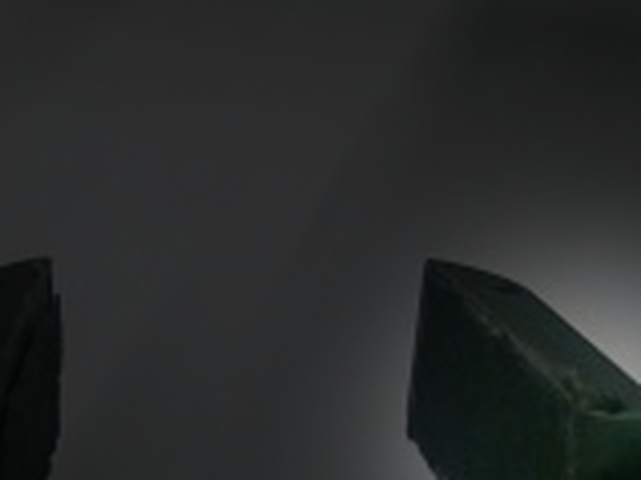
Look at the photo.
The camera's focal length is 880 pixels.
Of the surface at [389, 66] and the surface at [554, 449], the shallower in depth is the surface at [554, 449].
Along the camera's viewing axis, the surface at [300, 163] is 25.5cm out.
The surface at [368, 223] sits 24.9cm from the camera.
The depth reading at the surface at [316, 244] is 23.9cm.
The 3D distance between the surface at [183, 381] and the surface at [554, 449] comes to 13.2cm.
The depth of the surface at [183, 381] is 19.9cm.
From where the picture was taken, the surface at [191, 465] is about 18.7cm away.
